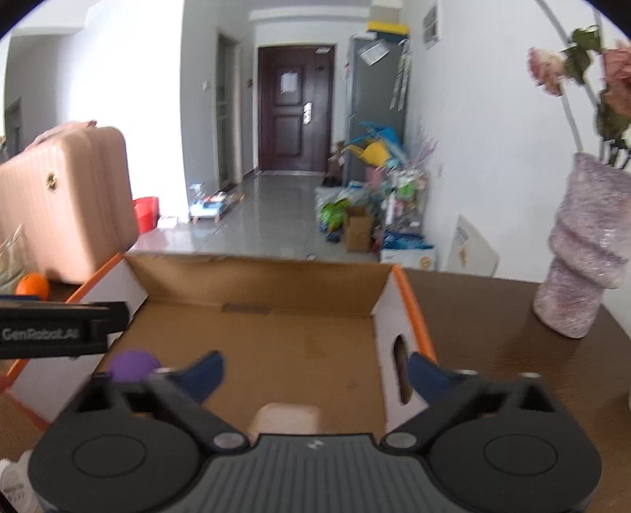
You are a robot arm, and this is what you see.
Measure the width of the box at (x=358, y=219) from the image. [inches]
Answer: 7.8 inches
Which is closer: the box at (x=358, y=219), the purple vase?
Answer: the purple vase
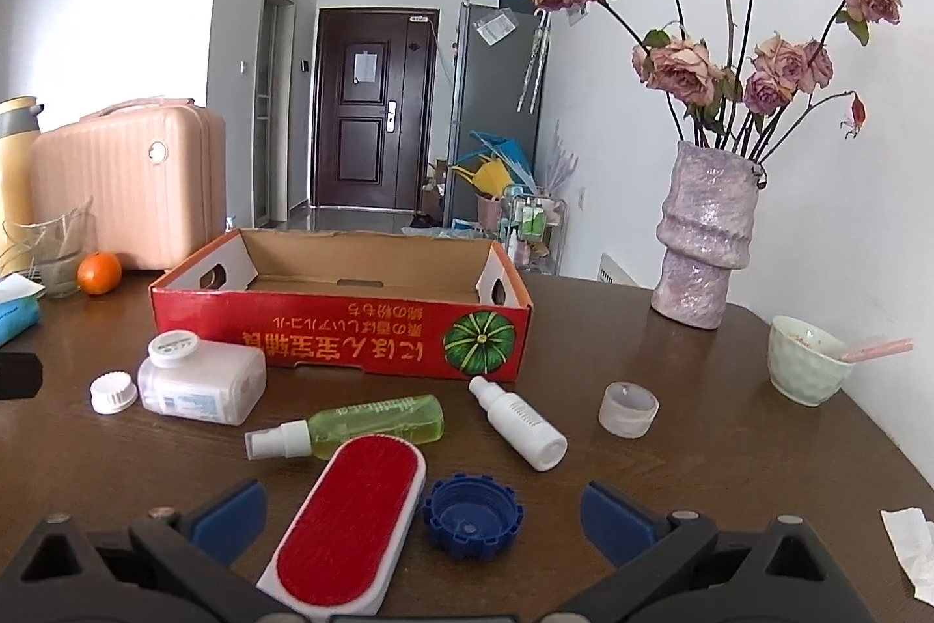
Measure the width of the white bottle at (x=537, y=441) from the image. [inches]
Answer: 1.1 inches
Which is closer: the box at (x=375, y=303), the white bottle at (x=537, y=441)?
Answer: the white bottle
